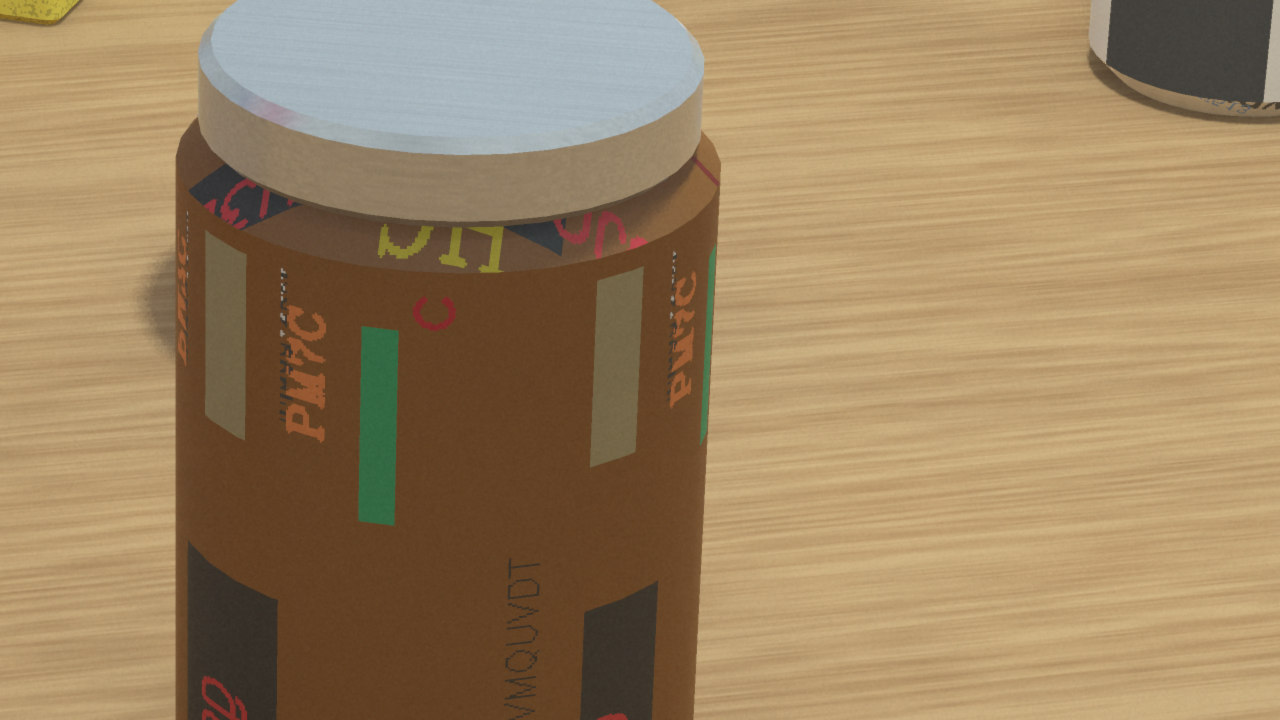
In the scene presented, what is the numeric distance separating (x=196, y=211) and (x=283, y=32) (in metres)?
0.03

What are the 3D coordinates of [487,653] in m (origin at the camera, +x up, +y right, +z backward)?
(-0.046, -0.024, -0.804)

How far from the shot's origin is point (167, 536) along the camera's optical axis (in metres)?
0.95

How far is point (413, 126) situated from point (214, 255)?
4.2cm

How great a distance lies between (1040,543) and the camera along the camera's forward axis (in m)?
0.96

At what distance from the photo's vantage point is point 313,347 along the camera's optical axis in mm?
785

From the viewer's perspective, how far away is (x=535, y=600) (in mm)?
803

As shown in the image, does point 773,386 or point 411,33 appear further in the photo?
point 773,386

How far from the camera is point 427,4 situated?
0.82 meters

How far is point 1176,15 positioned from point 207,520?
391 millimetres

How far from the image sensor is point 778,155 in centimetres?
112.4

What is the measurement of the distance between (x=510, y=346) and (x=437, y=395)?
14 millimetres

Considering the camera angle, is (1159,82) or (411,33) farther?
(1159,82)

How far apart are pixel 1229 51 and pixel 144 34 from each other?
0.810 feet

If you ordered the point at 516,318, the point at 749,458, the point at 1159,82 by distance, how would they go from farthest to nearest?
the point at 1159,82, the point at 749,458, the point at 516,318

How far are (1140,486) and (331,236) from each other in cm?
25.5

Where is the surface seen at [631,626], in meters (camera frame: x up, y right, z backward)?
(-0.043, -0.001, -0.817)

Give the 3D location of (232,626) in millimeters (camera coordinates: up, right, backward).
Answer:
(-43, -65, -817)

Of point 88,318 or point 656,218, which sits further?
point 88,318

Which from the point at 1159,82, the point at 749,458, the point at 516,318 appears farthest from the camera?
the point at 1159,82

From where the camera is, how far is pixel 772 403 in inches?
39.84

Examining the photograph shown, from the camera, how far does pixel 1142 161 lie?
1129 mm

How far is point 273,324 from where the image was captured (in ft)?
2.58
